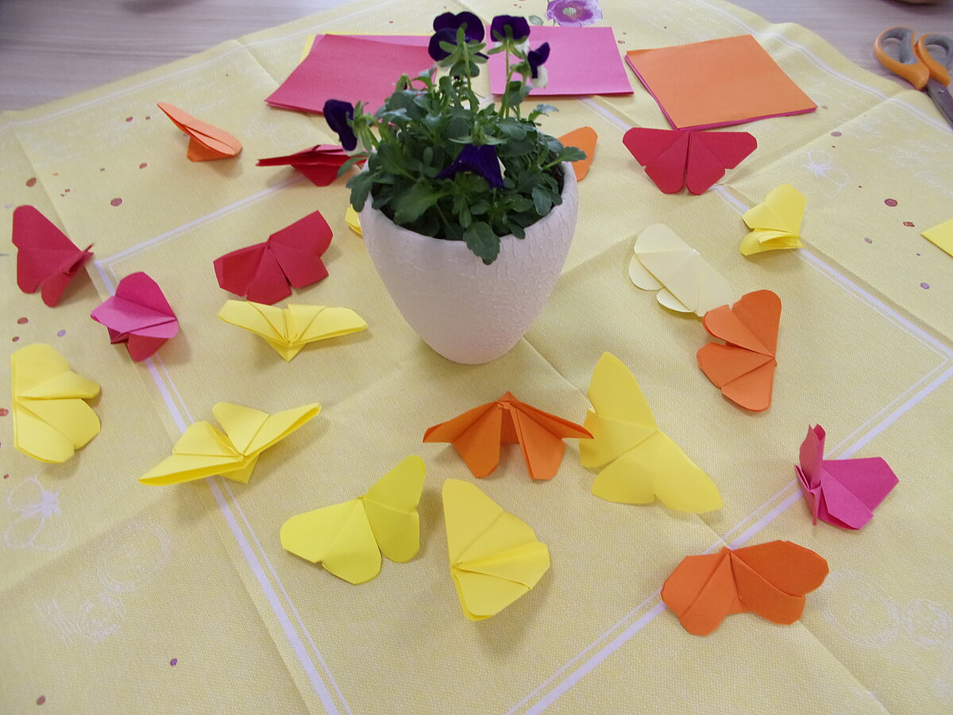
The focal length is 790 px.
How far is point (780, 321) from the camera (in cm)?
53.2
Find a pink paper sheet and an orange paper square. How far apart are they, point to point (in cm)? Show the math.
Pink paper sheet: at (351, 71), depth ~ 71.7 cm
Orange paper square: at (716, 82), depth ~ 70.2 cm
Offset in the image plane ~ 32.9 cm
Depth offset = 71.7 - 70.2 = 1.5 cm
Straight-line distance = sqrt(offset in the image plane**2 + depth offset**2) = sqrt(32.9**2 + 1.5**2) = 32.9 cm
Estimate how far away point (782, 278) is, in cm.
56.0
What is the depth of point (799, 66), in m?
0.726
